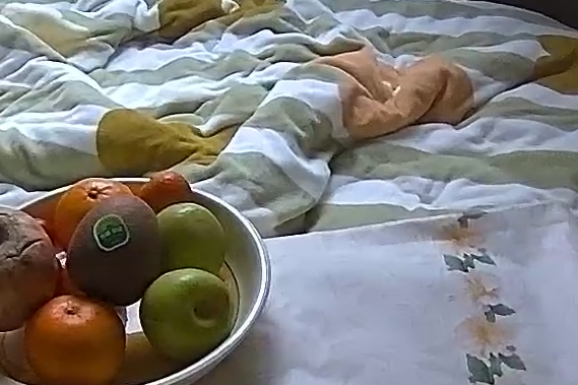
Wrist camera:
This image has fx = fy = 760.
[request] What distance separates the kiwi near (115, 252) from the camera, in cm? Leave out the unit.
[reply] 40.6
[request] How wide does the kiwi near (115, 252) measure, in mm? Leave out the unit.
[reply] 52
